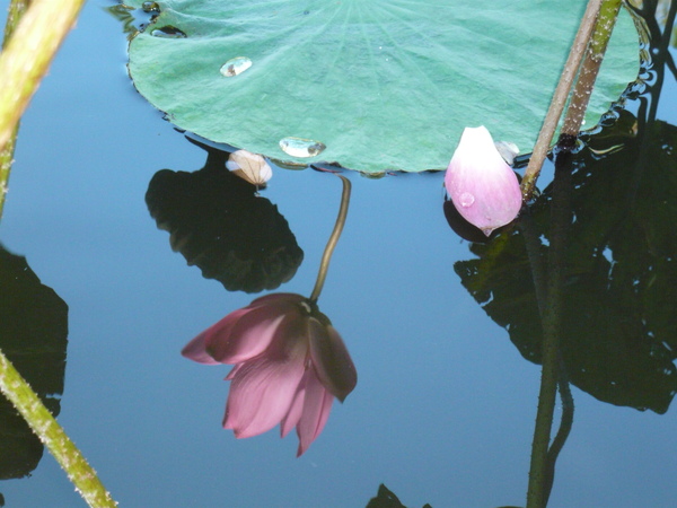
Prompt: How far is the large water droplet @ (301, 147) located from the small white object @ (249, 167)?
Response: 0.060 metres

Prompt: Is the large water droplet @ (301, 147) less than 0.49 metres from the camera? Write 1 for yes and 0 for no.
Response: 0

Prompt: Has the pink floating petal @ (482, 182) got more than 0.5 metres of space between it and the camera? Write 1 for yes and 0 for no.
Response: 1

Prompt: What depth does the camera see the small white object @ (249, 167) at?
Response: 1.023 metres

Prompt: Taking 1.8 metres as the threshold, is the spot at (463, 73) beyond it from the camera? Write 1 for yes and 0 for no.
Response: 0

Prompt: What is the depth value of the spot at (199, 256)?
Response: 0.947 metres

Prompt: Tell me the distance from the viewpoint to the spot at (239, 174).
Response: 1.028 metres

